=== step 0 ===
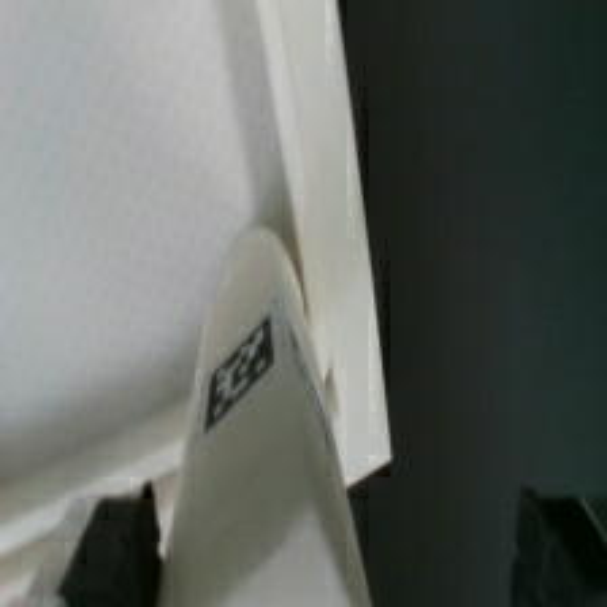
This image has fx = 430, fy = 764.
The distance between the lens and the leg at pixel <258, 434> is three inches.
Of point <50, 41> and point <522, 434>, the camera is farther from point <522, 434>.
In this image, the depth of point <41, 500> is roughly seven inches.
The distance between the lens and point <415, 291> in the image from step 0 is eight inches.
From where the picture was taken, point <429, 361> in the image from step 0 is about nine inches away.
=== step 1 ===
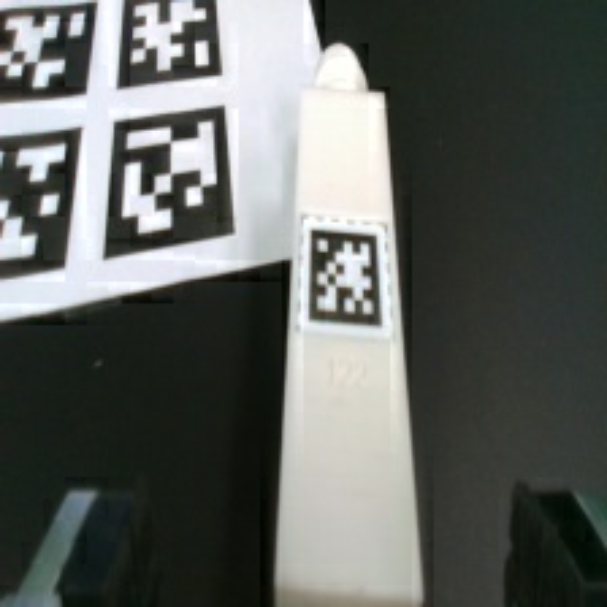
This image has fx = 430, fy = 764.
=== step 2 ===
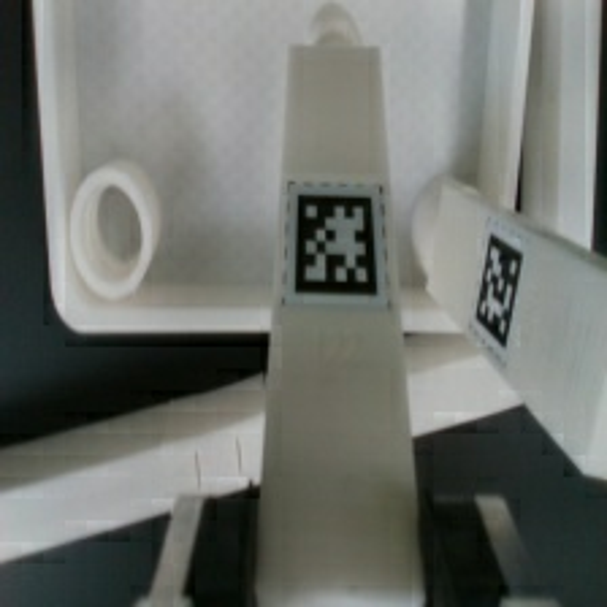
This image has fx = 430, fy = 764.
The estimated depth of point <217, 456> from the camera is eight inches.
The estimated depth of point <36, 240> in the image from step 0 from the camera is seven inches.
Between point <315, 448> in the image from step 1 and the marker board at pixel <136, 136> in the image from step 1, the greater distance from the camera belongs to the marker board at pixel <136, 136> in the image from step 1.
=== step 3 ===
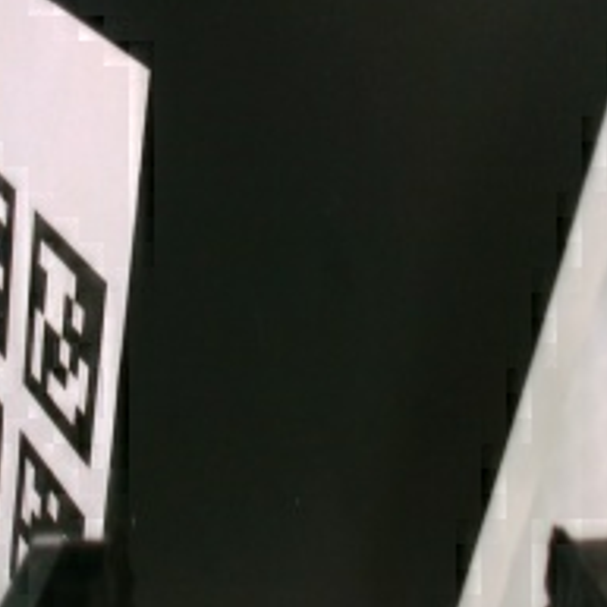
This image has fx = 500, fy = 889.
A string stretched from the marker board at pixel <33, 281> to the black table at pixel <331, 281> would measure six inches.
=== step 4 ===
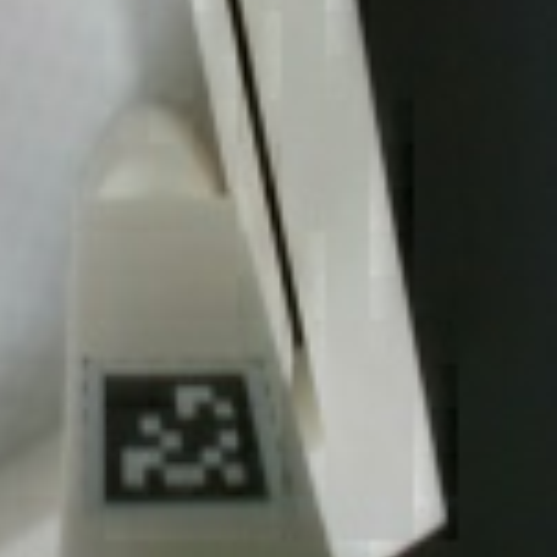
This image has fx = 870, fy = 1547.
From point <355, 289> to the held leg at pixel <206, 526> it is three inches.
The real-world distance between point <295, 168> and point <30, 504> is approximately three inches.
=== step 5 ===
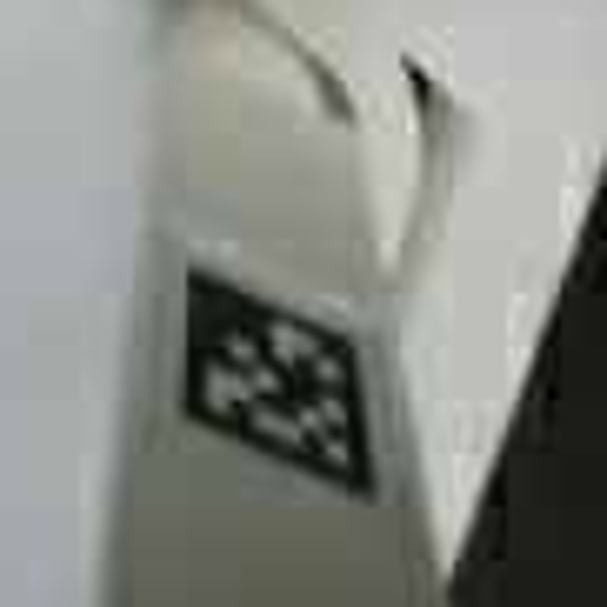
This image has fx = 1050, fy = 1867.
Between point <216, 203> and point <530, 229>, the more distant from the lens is point <530, 229>.
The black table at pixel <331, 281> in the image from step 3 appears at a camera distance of six inches.
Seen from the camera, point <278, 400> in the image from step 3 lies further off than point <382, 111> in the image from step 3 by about one inch.
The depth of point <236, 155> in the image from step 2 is eight inches.
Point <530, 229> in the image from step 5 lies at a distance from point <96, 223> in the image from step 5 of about three inches.
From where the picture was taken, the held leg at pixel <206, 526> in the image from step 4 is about four inches away.
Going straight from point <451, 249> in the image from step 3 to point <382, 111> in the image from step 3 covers one inch.
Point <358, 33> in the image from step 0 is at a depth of seven inches.
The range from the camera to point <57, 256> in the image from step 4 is eight inches.
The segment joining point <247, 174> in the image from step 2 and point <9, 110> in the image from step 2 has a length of four inches.
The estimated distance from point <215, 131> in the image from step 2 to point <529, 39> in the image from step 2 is six inches.
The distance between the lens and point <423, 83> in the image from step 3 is five inches.
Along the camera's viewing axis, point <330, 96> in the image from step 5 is seven inches out.
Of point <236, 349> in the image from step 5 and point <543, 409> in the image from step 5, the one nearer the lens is point <236, 349> in the image from step 5.
